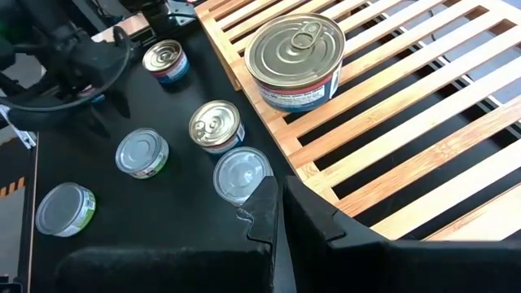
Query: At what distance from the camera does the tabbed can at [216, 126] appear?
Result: About 42.7 cm
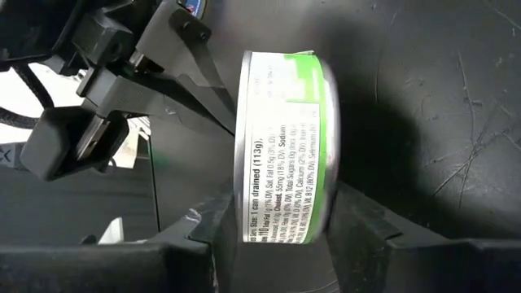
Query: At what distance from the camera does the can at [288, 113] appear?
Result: About 8.7 cm
